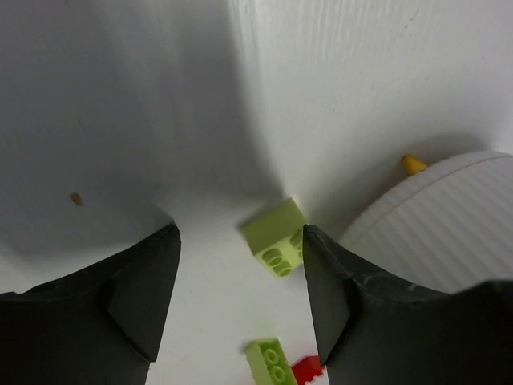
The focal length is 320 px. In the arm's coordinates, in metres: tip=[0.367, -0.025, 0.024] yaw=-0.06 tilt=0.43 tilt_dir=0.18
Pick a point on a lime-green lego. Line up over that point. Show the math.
Lime-green lego: pixel (273, 236)
Where the gripper would land: (230, 214)
Gap right in the image ≈ 0.016 m
Gap up in the image ≈ -0.007 m
Image right, in the arm's axes = (cos(yaw), sin(yaw)) = (cos(-0.06), sin(-0.06)) = (0.998, -0.060)
Image up, in the arm's axes = (-sin(yaw), cos(yaw)) = (0.060, 0.998)
Move = gap right * image right + gap up * image up = 0.016 * (0.998, -0.060) + (-0.007) * (0.060, 0.998) = (0.016, -0.008) m
New position = tip + move = (0.367, -0.025) + (0.016, -0.008) = (0.383, -0.033) m
Length of the move = sqrt(0.016^2 + (-0.008)^2) = 0.018 m
Lined up before moving (within 0.02 m)? 0.018 < 0.02, so yes
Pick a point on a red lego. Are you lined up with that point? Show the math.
Red lego: pixel (307, 369)
Where the gripper would land: (230, 214)
Gap right in the image ≈ 0.084 m
Gap up in the image ≈ -0.328 m
Image right, in the arm's axes = (cos(yaw), sin(yaw)) = (cos(-0.06), sin(-0.06)) = (0.998, -0.060)
Image up, in the arm's axes = (-sin(yaw), cos(yaw)) = (0.060, 0.998)
Move = gap right * image right + gap up * image up = 0.084 * (0.998, -0.060) + (-0.328) * (0.060, 0.998) = (0.064, -0.332) m
New position = tip + move = (0.367, -0.025) + (0.064, -0.332) = (0.431, -0.357) m
Length of the move = sqrt(0.064^2 + (-0.332)^2) = 0.338 m
Lined up (within 0.02 m)? 0.338 >= 0.02, so no
